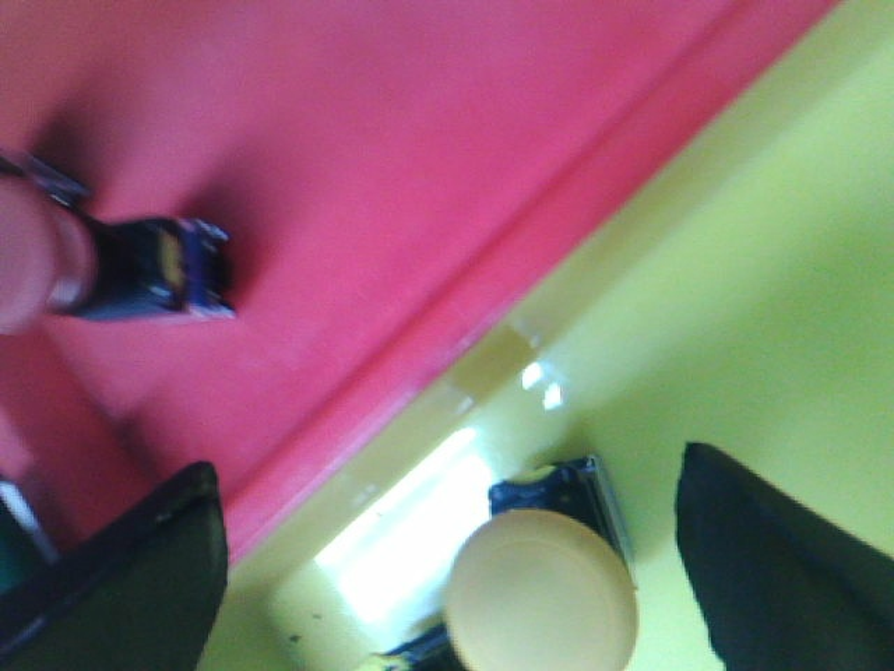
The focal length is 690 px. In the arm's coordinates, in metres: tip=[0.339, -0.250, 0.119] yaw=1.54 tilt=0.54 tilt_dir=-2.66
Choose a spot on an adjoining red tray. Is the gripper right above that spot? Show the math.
Adjoining red tray: at (365, 155)
Where the gripper would land: (549, 455)
Error right in the picture ~ -0.056 m
Error up in the picture ~ 0.097 m
Picture right, in the arm's axes = (cos(yaw), sin(yaw)) = (cos(1.54), sin(1.54)) = (0.031, 1.000)
Picture up, in the arm's axes = (-sin(yaw), cos(yaw)) = (-1.000, 0.031)
Move = error right * picture right + error up * picture up = -0.056 * (0.031, 1.000) + 0.097 * (-1.000, 0.031) = (-0.099, -0.053) m
New position = tip + move = (0.339, -0.250) + (-0.099, -0.053) = (0.240, -0.303) m
Length of the move = sqrt((-0.099)**2 + (-0.053)**2) = 0.112 m
Lined up (within 0.02 m)? 0.112 >= 0.02, so no
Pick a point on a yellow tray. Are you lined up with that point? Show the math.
Yellow tray: at (727, 280)
Where the gripper would land: (549, 455)
Error right in the picture ~ 0.052 m
Error up in the picture ~ 0.050 m
Picture right, in the arm's axes = (cos(yaw), sin(yaw)) = (cos(1.54), sin(1.54)) = (0.031, 1.000)
Picture up, in the arm's axes = (-sin(yaw), cos(yaw)) = (-1.000, 0.031)
Move = error right * picture right + error up * picture up = 0.052 * (0.031, 1.000) + 0.050 * (-1.000, 0.031) = (-0.048, 0.054) m
New position = tip + move = (0.339, -0.250) + (-0.048, 0.054) = (0.291, -0.196) m
Length of the move = sqrt((-0.048)**2 + 0.054**2) = 0.072 m
Lined up (within 0.02 m)? 0.072 >= 0.02, so no
